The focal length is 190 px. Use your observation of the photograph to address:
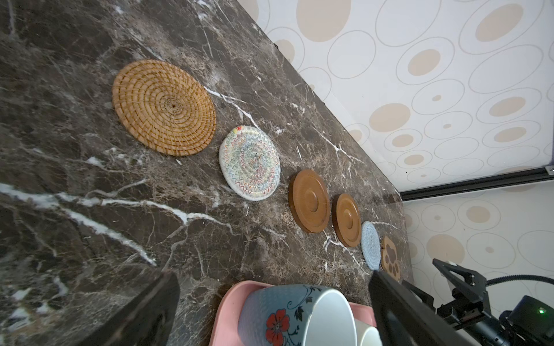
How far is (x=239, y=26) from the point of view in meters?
0.345

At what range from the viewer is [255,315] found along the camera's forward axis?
0.194 m

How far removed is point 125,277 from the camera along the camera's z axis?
0.163 metres

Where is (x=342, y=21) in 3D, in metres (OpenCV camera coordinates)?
(0.139, -0.290, 0.396)

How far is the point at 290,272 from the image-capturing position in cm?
29.1

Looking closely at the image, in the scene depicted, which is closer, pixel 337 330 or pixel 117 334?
pixel 117 334

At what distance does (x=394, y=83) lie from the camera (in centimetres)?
48.4

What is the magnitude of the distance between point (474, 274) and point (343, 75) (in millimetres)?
483

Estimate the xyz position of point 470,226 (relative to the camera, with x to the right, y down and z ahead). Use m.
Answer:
(0.687, 0.174, 0.678)

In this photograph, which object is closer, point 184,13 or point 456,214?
point 184,13

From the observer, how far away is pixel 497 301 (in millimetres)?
578

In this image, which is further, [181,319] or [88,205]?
[181,319]

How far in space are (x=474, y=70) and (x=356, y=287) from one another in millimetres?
513

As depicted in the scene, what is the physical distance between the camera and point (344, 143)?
1.762ft

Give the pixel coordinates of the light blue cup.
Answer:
[270, 314]

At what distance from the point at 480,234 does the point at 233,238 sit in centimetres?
86.4

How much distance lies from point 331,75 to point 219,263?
1.547 feet

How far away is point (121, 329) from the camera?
6.1cm
